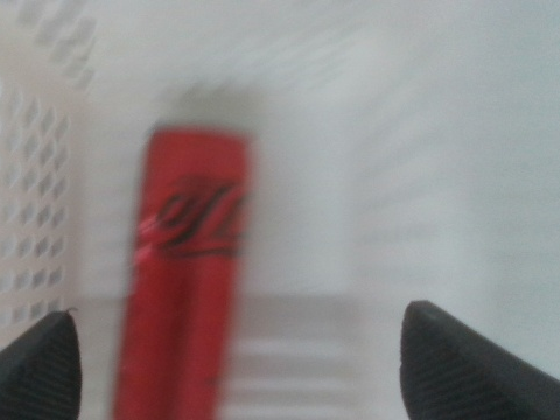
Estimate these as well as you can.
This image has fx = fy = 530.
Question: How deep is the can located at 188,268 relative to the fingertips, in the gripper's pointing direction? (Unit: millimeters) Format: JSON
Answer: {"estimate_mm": 104}

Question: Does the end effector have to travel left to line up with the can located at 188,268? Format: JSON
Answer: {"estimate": true}

